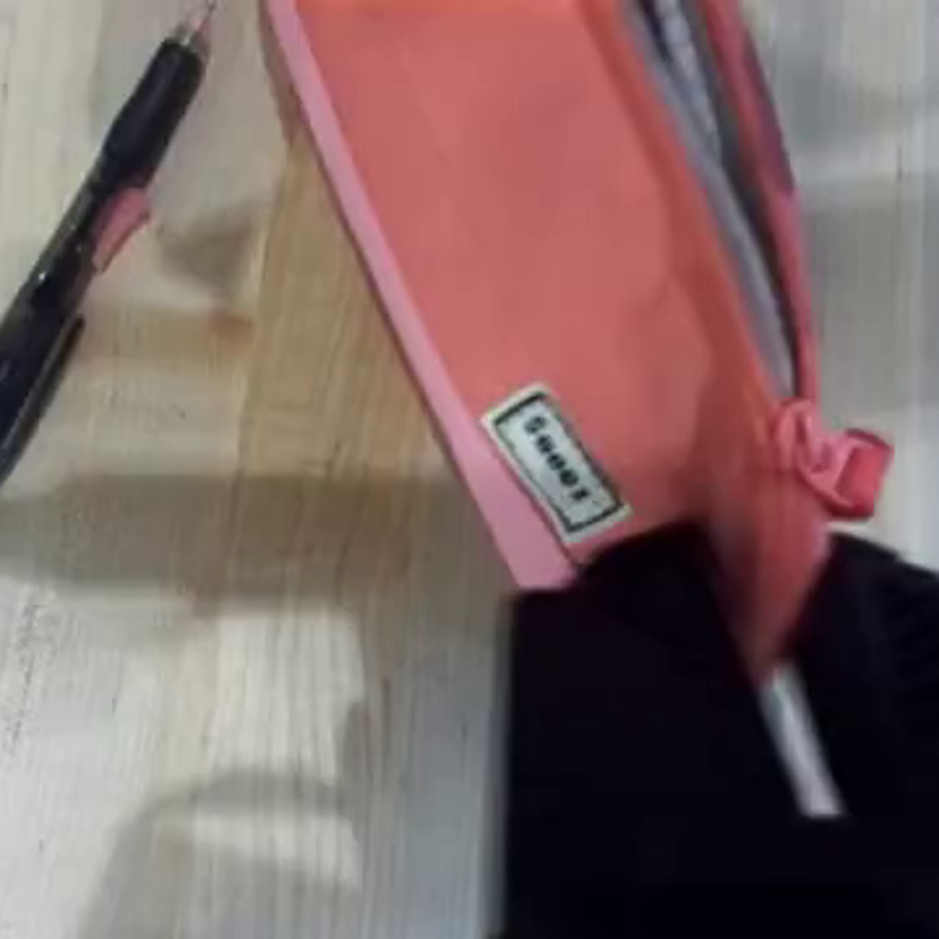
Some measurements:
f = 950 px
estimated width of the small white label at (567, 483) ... 1.5 cm
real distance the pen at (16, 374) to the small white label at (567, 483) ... 13.3 cm
